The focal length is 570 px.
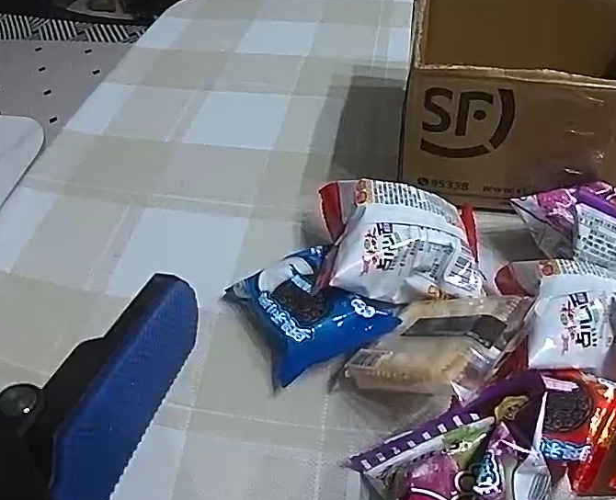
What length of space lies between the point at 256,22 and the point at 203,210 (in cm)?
35.5

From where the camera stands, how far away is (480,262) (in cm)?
39.3

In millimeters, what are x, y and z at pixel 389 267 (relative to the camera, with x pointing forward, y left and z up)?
(329, -47, -11)

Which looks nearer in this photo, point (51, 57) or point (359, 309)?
point (359, 309)

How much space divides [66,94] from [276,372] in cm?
166.9

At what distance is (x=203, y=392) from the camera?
336mm

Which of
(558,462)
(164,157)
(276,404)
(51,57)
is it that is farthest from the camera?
(51,57)

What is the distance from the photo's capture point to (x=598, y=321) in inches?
10.95

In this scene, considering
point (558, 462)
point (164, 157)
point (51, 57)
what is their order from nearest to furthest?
point (558, 462) → point (164, 157) → point (51, 57)

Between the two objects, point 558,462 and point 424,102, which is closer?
point 558,462

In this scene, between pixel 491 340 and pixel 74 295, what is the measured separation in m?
0.290

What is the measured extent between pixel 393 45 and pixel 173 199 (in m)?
0.341

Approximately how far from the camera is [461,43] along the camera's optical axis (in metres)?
0.516

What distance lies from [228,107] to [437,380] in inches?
14.57

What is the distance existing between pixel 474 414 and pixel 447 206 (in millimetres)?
148

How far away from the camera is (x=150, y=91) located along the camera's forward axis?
579 millimetres

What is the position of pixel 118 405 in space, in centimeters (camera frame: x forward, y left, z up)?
(9.3, 3.4, -2.8)

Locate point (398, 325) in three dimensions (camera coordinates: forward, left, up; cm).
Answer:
(33.0, -5.2, -4.5)

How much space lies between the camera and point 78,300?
1.291 ft

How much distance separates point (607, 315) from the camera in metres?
0.279

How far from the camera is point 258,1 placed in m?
0.745

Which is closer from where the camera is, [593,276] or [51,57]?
[593,276]

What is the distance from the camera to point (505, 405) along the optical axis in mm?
270
